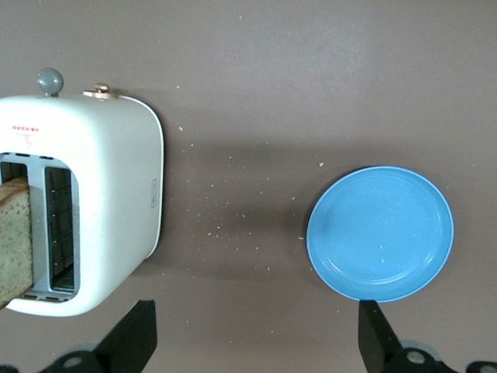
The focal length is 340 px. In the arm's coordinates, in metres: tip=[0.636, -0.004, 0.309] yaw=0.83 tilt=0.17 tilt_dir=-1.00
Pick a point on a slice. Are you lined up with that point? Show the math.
Slice: pixel (12, 215)
Going straight down, the gripper lands at: (282, 165)
Offset right in the picture: about -0.237 m
Offset up in the picture: about -0.002 m
Picture right, in the arm's axes = (cos(yaw), sin(yaw)) = (cos(0.83), sin(0.83)) = (0.675, 0.738)
Picture up, in the arm's axes = (-sin(yaw), cos(yaw)) = (-0.738, 0.675)
Move = offset right * picture right + offset up * picture up = -0.237 * (0.675, 0.738) + (-0.002) * (-0.738, 0.675) = (-0.158, -0.176) m
Goal = tip + move = (0.636, -0.004) + (-0.158, -0.176) = (0.478, -0.180) m
Distance to move = sqrt((-0.158)^2 + (-0.176)^2) = 0.237 m
Lined up (within 0.02 m)? 0.237 >= 0.02, so no
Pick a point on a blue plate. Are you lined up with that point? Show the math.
Blue plate: pixel (380, 230)
Going straight down, the gripper lands at: (282, 165)
Offset right in the picture: about 0.136 m
Offset up in the picture: about -0.094 m
Picture right, in the arm's axes = (cos(yaw), sin(yaw)) = (cos(0.83), sin(0.83)) = (0.675, 0.738)
Picture up, in the arm's axes = (-sin(yaw), cos(yaw)) = (-0.738, 0.675)
Move = offset right * picture right + offset up * picture up = 0.136 * (0.675, 0.738) + (-0.094) * (-0.738, 0.675) = (0.161, 0.037) m
Goal = tip + move = (0.636, -0.004) + (0.161, 0.037) = (0.797, 0.033) m
Distance to move = sqrt(0.161^2 + 0.037^2) = 0.165 m
Lined up (within 0.02 m)? 0.165 >= 0.02, so no
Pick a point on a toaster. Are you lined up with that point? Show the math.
Toaster: pixel (87, 151)
Going straight down, the gripper lands at: (282, 165)
Offset right in the picture: about -0.170 m
Offset up in the picture: about 0.051 m
Picture right, in the arm's axes = (cos(yaw), sin(yaw)) = (cos(0.83), sin(0.83)) = (0.675, 0.738)
Picture up, in the arm's axes = (-sin(yaw), cos(yaw)) = (-0.738, 0.675)
Move = offset right * picture right + offset up * picture up = -0.170 * (0.675, 0.738) + 0.051 * (-0.738, 0.675) = (-0.152, -0.091) m
Goal = tip + move = (0.636, -0.004) + (-0.152, -0.091) = (0.484, -0.095) m
Distance to move = sqrt((-0.152)^2 + (-0.091)^2) = 0.177 m
Lined up (within 0.02 m)? 0.177 >= 0.02, so no
